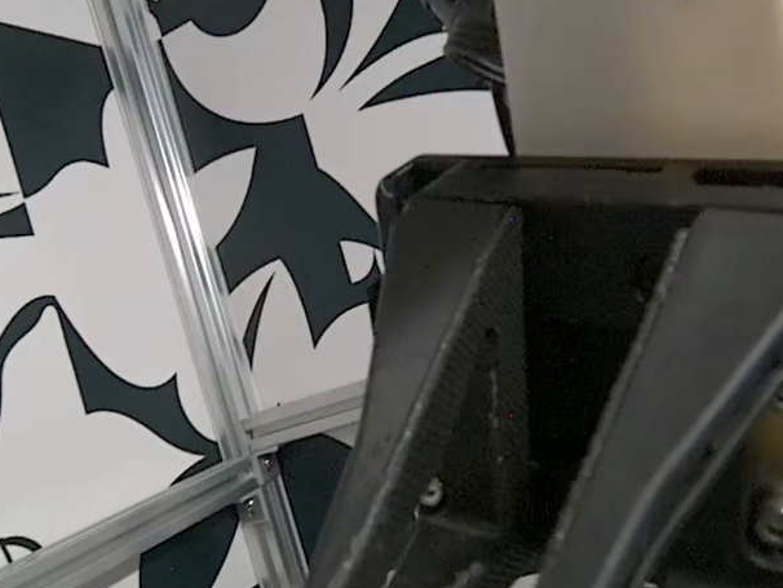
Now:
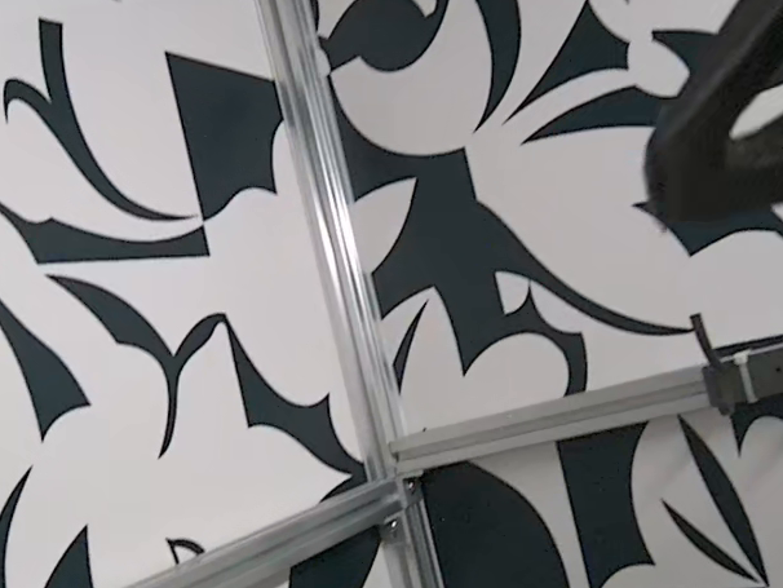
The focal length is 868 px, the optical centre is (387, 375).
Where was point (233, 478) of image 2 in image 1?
[71, 468]
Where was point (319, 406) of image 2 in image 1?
[166, 387]
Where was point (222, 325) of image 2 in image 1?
[51, 307]
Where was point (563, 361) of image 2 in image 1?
hidden
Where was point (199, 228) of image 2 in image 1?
[20, 205]
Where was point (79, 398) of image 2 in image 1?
out of view
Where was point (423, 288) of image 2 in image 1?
[269, 261]
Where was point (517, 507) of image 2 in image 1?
hidden
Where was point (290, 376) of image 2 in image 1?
[131, 358]
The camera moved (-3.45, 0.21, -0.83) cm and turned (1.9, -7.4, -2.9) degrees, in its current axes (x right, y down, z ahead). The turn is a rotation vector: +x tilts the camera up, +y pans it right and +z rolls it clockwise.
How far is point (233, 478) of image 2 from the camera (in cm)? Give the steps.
Match in image 1: (71, 468)
Lens distortion: small
Corrected for the turn = (71, 468) rotated by (-1.9, 7.4, 2.9) degrees = (187, 480)
Shift in x = 187 - 233 = -46 px
Pixels from centre = 187 - 387 = -200 px
Depth = (focal length × move right - pixels from centre × move ahead) / shift = (868 × (-3.45) - (-200) × (-0.83)) / (-46) = (-2994.6 - 166) / (-46) = -3160.6 / (-46) = 68.7 cm
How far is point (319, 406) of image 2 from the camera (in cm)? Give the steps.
Match in image 1: (166, 387)
Lens distortion: small
Corrected for the turn = (166, 387) rotated by (-1.9, 7.4, 2.9) degrees = (281, 407)
Shift in x = 281 - 319 = -38 px
Pixels from centre = 281 - 387 = -106 px
Depth = (focal length × move right - pixels from centre × move ahead) / shift = (868 × (-3.45) - (-106) × (-0.83)) / (-38) = (-2994.6 - 87.98) / (-38) = -3082.58 / (-38) = 81.1 cm
